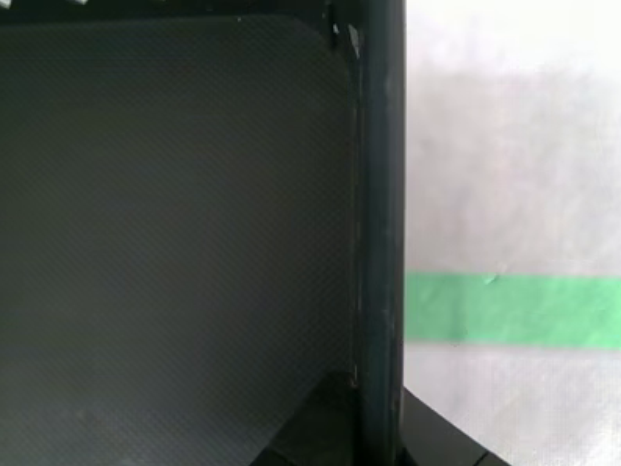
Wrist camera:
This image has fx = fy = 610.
Measure how far the spot at (207, 97) and the spot at (171, 89) are from each other. Give it in inches. approximately 0.4 inches
What's the range from the camera to the spot at (171, 89)? Give it in inches. approximately 6.5 inches
Q: distance between the spot at (620, 349) and the spot at (263, 149)? Give it in inches. approximately 4.2 inches
